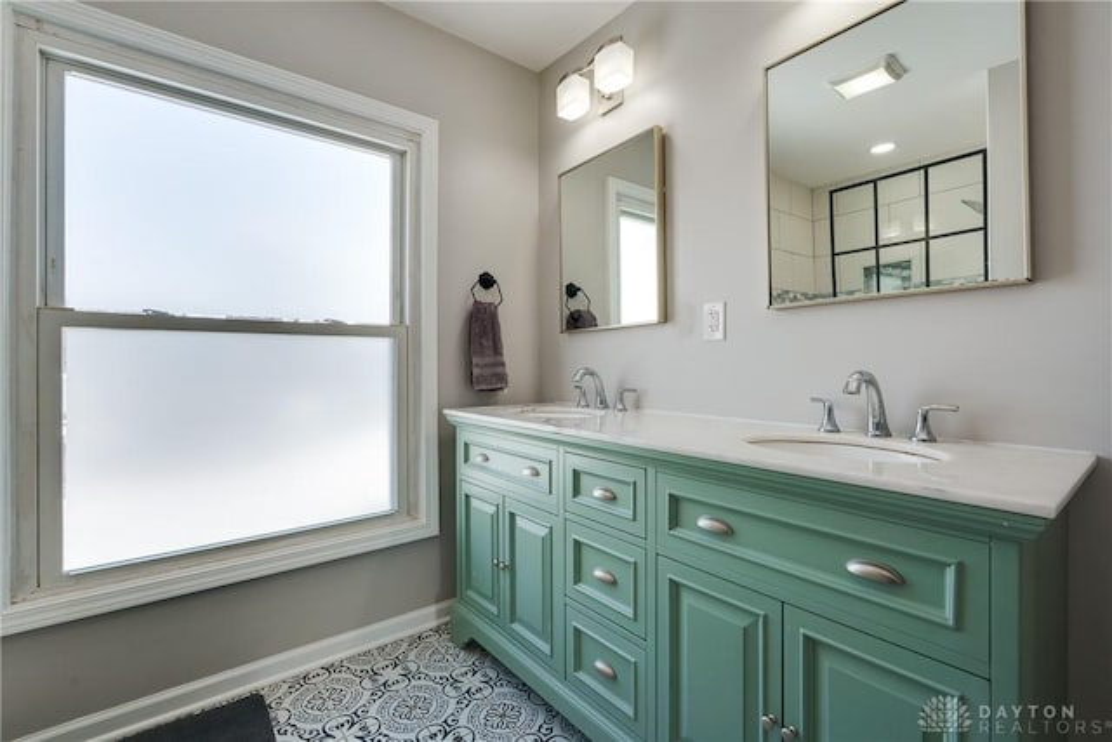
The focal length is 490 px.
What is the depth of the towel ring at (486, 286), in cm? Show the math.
Edges: (480, 273), (501, 305)
Actual span ≈ 17.1 cm
Span in pixels = sqrt((501 - 480)^2 + (305 - 273)^2) = 38 px
Distance = focal length * actual span / span in pixels = 490 * 17.1 / 38 = 220.5 cm
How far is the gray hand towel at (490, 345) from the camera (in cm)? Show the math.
Edges: (482, 301), (490, 391)
Actual span ≈ 39.4 cm
Span in pixels = sqrt((490 - 482)^2 + (391 - 301)^2) = 90 px
Distance = focal length * actual span / span in pixels = 490 * 39.4 / 90 = 214.5 cm
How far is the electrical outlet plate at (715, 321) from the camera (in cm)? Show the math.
Edges: (714, 302), (714, 341)
Actual span ≈ 12.8 cm
Span in pixels = 341 - 302 = 39 px
Distance = focal length * actual span / span in pixels = 490 * 12.8 / 39 = 160.8 cm
